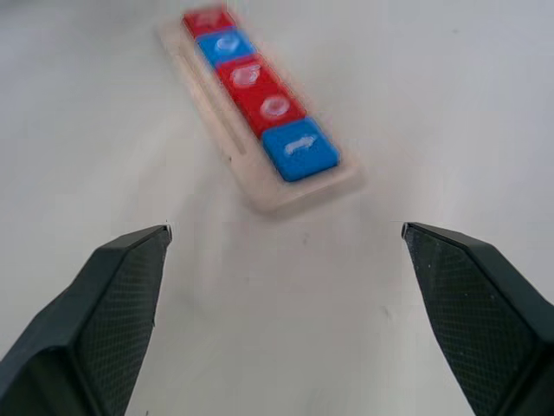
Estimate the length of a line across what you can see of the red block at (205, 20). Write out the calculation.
Actual size ~ 3.0 cm
Opposite edges: (186, 27), (228, 14)
Size in the image = sqrt((228 - 186)**2 + (27 - 14)**2) = 44 px
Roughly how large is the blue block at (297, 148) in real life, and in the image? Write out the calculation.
Actual size ~ 3.0 cm
Opposite edges: (271, 159), (325, 138)
Size in the image = sqrt((325 - 271)**2 + (159 - 138)**2) = 58 px
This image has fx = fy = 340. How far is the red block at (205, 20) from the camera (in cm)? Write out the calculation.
Depth = focal length * actual size / size in the image = 340 * 3.0 / 44 = 23.2 cm
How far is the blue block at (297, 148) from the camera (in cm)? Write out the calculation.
Depth = focal length * actual size / size in the image = 340 * 3.0 / 58 = 17.6 cm
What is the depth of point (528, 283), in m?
0.07
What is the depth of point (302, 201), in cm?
16.3
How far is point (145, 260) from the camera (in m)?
0.09
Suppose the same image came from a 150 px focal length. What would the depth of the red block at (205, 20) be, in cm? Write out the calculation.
Depth = focal length * actual size / size in the image = 150 * 3.0 / 44 = 10.2 cm
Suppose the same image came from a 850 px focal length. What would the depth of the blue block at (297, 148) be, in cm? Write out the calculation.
Depth = focal length * actual size / size in the image = 850 * 3.0 / 58 = 44.0 cm
